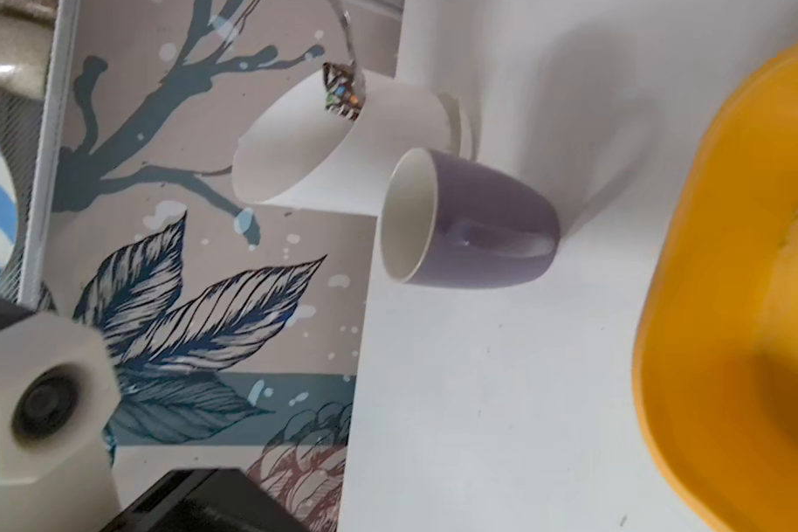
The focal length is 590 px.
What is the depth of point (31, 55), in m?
0.482
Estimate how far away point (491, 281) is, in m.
0.383
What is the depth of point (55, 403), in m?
0.146
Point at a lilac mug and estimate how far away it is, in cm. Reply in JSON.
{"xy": [466, 228], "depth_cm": 33.7}
